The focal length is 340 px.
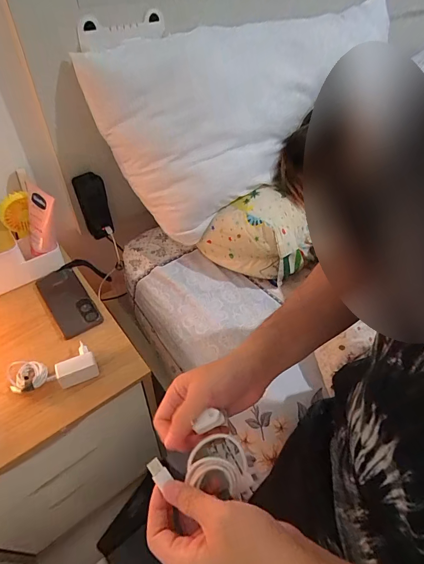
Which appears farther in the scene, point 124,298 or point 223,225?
point 124,298

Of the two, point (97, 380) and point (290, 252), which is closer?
point (97, 380)

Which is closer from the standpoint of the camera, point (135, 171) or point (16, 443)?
point (16, 443)

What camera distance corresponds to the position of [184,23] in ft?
2.310

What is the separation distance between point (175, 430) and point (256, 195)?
0.503 meters

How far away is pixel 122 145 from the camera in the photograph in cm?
63.4

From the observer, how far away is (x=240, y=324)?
67.1 cm

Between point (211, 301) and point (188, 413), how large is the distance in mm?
356

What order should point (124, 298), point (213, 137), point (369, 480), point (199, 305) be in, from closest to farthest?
point (369, 480) < point (213, 137) < point (199, 305) < point (124, 298)

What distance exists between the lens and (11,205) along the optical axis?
0.649 meters

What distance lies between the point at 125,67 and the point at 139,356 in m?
0.538

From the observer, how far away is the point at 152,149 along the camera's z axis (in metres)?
0.624

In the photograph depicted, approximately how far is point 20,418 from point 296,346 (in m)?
0.438

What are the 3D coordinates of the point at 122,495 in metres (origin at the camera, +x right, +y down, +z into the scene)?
(-0.239, 0.576, 0.920)

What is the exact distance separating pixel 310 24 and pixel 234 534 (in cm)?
91.6

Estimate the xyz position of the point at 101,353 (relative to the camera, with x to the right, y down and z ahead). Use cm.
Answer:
(-19.5, 12.6, 60.7)

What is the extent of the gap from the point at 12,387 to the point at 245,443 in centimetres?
39.3

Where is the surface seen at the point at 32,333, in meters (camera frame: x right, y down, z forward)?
(-0.332, 0.095, 0.634)

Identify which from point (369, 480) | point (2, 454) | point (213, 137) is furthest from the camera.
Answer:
point (213, 137)

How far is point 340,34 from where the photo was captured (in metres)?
0.789

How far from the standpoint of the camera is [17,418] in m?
0.532

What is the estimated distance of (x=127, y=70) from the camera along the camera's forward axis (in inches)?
25.66

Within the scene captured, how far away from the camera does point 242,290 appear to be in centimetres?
73.1
